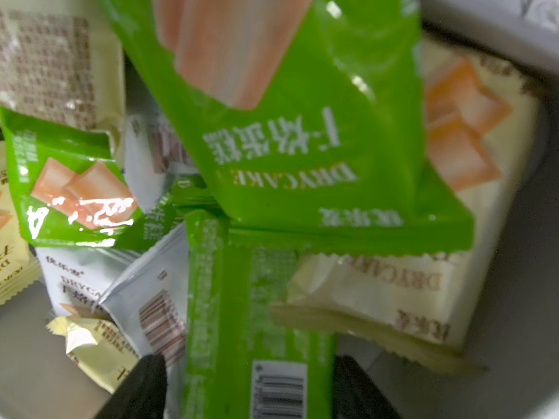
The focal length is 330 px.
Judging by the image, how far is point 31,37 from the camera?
6.3 centimetres

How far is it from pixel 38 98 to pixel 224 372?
0.080 m

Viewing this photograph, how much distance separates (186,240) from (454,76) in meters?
0.086

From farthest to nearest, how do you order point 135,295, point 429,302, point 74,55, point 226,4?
1. point 135,295
2. point 429,302
3. point 74,55
4. point 226,4

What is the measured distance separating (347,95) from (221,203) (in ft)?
0.129

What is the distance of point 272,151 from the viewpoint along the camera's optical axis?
0.060 metres

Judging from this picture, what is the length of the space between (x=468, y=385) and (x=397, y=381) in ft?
0.099

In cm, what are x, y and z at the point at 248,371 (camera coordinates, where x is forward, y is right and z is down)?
(8.9, -0.9, 4.0)

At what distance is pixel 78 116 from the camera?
0.244ft

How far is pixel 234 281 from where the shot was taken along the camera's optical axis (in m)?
0.092

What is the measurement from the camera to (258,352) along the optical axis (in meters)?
0.090

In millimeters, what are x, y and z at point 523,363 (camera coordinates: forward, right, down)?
(74, 49, 29)

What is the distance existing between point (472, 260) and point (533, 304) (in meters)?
0.013

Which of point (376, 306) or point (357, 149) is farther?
point (376, 306)

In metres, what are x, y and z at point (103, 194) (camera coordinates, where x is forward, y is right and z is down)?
(0.106, -0.060, -0.005)

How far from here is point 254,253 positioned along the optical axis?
91 mm

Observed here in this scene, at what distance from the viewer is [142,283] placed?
112 millimetres

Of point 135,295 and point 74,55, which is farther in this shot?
point 135,295

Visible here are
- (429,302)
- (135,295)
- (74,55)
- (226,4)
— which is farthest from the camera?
(135,295)

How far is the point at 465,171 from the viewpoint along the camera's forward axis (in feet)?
0.255

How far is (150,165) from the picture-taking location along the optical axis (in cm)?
8.6

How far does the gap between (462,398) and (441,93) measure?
66 millimetres

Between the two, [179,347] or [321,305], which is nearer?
[321,305]
